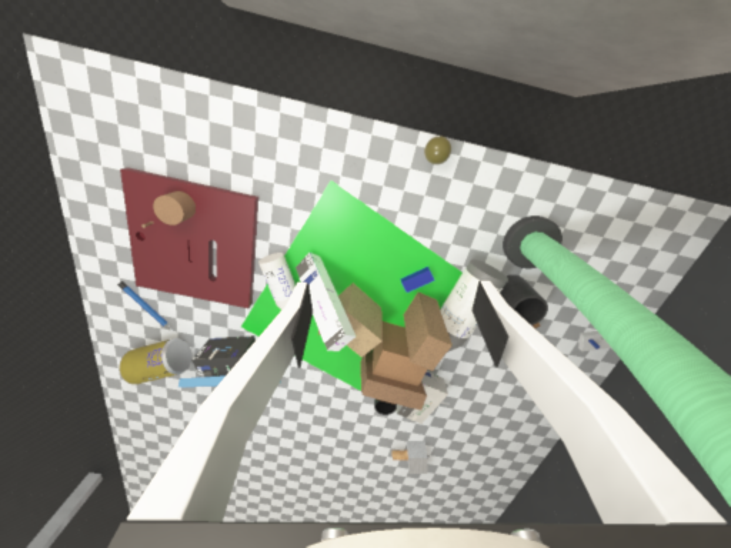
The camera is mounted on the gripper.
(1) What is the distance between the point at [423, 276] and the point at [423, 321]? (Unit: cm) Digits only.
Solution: 8.9
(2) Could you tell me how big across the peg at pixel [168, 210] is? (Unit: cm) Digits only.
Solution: 4.5
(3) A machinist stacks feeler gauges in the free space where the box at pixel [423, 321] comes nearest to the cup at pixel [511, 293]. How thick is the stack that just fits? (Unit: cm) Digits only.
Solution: 10.7
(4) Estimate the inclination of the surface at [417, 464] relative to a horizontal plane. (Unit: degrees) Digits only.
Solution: 2
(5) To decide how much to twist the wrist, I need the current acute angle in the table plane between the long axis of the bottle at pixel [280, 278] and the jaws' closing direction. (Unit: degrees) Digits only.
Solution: 77
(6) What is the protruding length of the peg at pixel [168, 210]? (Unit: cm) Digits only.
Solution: 3.6
